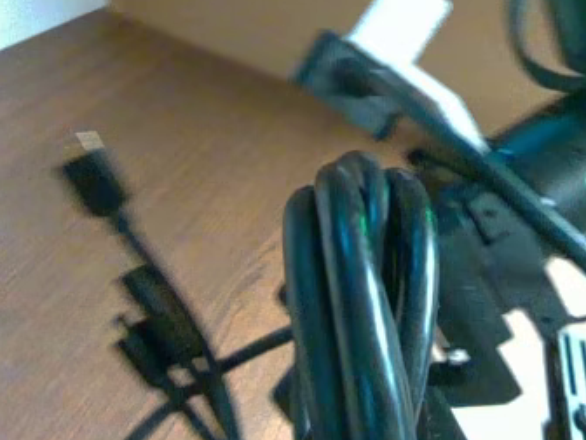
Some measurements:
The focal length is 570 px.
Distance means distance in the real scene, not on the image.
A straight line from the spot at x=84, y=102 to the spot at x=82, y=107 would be 0.4 inches long.
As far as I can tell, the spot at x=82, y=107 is 28.7 inches from the camera.
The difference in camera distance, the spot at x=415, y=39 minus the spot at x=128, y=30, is -28.6 inches.
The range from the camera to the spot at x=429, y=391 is 3.4 inches.
